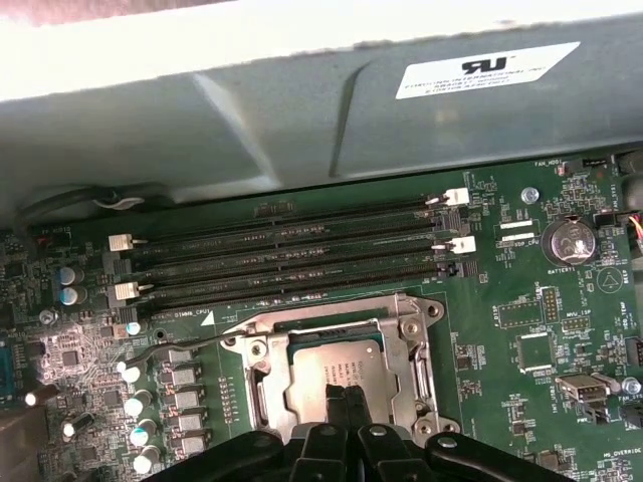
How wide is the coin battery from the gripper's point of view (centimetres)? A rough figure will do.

2

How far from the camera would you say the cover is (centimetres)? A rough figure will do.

18

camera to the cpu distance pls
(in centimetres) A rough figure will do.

17

